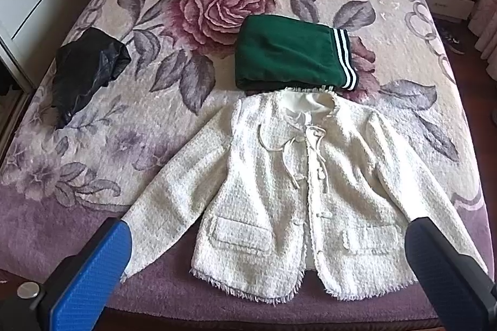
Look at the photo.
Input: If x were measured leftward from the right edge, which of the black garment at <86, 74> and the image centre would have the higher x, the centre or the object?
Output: the object
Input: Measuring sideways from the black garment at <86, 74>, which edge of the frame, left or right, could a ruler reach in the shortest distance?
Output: left
